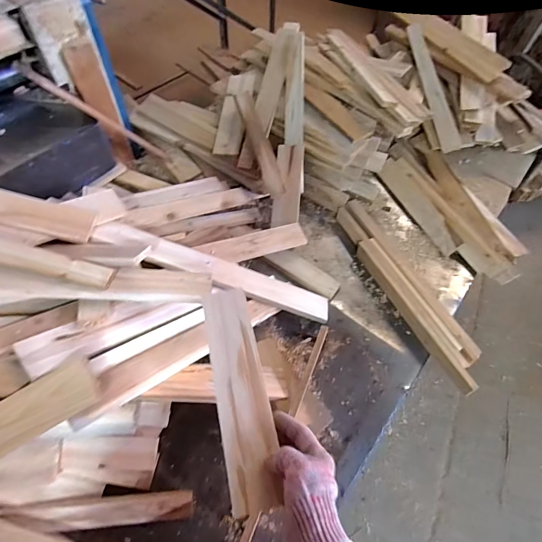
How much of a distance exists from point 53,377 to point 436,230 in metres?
0.915

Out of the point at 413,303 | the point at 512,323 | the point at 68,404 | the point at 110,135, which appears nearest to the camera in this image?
the point at 68,404

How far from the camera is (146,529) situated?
0.590m

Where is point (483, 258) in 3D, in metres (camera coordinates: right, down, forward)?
(0.535, -0.031, 0.889)

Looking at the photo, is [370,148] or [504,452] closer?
[370,148]

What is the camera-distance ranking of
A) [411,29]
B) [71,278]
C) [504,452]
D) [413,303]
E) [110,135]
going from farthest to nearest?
[504,452] > [411,29] > [110,135] > [413,303] > [71,278]

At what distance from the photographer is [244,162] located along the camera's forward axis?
3.176 feet

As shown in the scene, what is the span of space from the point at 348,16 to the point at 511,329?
6.230 ft

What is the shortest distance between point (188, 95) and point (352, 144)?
1615 millimetres

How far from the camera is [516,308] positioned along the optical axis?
1407 mm

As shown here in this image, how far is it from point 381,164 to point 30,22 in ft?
2.881

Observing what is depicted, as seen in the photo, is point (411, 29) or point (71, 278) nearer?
point (71, 278)

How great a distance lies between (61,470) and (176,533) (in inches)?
8.62

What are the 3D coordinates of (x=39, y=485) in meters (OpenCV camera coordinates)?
(-0.365, 0.337, 0.556)

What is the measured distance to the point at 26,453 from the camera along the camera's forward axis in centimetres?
55.9

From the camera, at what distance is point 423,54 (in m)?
1.115

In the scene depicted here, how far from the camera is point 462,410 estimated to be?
4.446ft

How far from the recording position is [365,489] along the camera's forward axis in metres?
1.181

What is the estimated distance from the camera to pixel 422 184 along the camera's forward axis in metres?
1.023

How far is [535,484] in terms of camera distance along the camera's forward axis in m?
1.189

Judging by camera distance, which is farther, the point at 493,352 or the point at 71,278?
the point at 493,352

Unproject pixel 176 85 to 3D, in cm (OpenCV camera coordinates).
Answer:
(-56.7, -112.2, 213.1)

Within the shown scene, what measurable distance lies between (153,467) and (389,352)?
51.9cm
